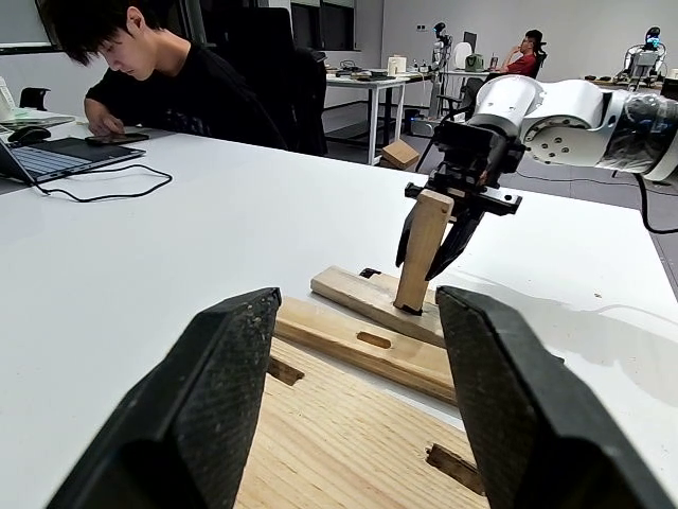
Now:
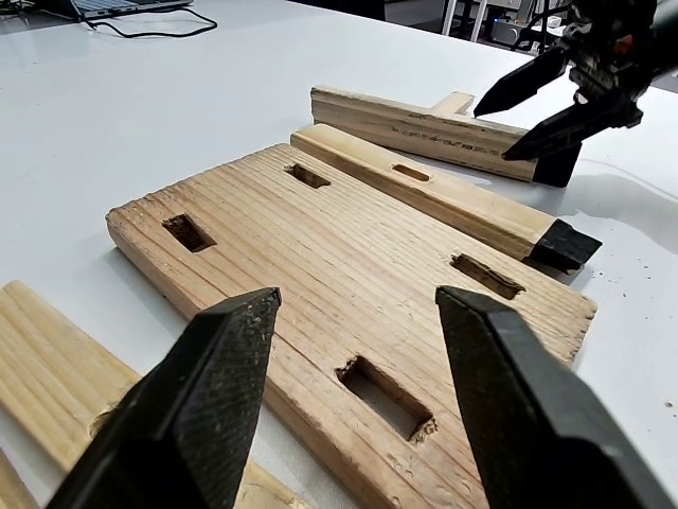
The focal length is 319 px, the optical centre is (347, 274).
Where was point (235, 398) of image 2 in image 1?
on the gripper
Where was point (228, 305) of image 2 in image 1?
on the gripper
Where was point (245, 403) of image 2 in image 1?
on the gripper
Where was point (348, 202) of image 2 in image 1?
[322, 396]
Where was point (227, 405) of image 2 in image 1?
on the gripper
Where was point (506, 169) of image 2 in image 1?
hidden
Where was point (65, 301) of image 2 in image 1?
out of view
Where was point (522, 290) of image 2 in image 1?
hidden
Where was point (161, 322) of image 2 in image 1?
out of view
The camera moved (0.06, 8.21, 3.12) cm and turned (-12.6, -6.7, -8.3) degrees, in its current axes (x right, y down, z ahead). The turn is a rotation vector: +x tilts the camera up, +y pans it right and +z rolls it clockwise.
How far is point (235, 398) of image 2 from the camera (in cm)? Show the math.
Match in image 1: it moves with the camera, so can't triangulate
Depth: about 6.9 cm
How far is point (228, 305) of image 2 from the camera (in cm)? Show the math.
Match in image 1: it moves with the camera, so can't triangulate
Depth: about 7.9 cm
